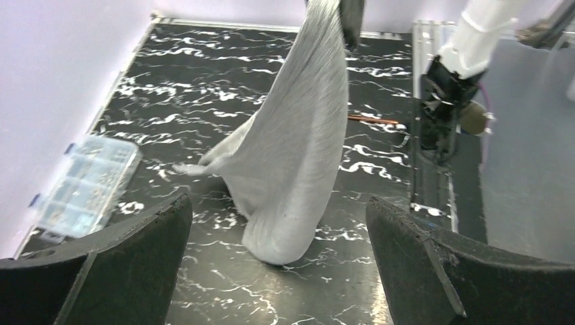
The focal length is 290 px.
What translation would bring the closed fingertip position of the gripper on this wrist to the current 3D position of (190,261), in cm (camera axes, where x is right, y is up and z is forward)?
(-15.9, -15.2, 36.7)

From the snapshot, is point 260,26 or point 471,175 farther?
point 260,26

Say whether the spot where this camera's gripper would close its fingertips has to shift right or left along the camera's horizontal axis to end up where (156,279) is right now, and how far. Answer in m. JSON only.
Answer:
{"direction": "left", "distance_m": 0.045}

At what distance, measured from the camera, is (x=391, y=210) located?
11.8 centimetres

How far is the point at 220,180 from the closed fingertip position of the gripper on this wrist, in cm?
45.3

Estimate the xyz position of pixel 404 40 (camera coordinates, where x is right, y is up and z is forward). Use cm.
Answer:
(30.8, 31.4, 73.4)

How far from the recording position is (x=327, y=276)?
0.487 m

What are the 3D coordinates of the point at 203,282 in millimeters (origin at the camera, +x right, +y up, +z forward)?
(-133, -200, 497)

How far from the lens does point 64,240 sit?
0.549 metres

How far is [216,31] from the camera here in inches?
31.55

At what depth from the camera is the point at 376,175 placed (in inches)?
22.30

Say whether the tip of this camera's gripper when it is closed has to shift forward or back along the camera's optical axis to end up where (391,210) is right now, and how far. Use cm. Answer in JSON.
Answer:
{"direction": "back", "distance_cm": 3.1}

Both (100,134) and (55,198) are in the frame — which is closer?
(55,198)

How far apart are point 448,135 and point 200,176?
0.502 metres

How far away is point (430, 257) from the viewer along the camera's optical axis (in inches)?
3.36

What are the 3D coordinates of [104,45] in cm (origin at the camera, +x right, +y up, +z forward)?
(-43.4, 29.2, 70.6)

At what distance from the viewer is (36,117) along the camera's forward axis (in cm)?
57.1

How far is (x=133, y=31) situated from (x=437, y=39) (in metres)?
0.801

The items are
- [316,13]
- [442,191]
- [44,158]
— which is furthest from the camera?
[44,158]

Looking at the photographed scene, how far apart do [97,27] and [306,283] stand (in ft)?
2.398

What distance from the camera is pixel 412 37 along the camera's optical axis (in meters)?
0.741

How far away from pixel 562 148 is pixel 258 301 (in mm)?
643

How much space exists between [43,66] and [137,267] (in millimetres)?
677

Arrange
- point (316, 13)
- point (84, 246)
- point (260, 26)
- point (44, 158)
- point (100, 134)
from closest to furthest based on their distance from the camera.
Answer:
point (84, 246) → point (316, 13) → point (44, 158) → point (100, 134) → point (260, 26)

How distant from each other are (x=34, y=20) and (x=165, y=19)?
37.7 cm

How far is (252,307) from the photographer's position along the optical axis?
1.553ft
